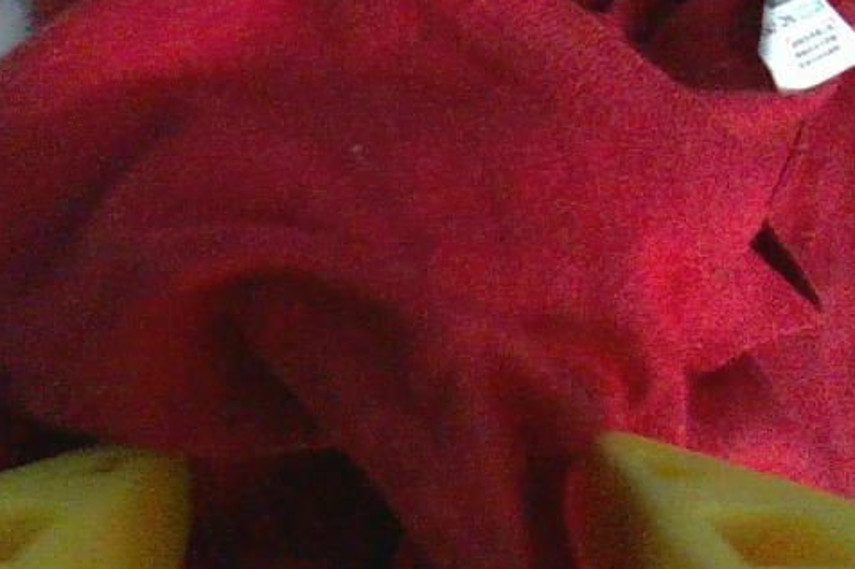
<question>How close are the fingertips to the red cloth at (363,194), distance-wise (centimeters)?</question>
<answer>3.7 cm.</answer>
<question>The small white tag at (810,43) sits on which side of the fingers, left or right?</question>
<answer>Right.</answer>
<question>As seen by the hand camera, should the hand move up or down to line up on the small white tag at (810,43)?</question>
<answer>Up.</answer>
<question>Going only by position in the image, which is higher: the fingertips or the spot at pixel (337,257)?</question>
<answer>The spot at pixel (337,257).</answer>
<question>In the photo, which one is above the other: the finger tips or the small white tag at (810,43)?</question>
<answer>The small white tag at (810,43).</answer>
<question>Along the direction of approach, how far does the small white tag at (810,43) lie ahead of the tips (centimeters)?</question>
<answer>6.6 cm.</answer>
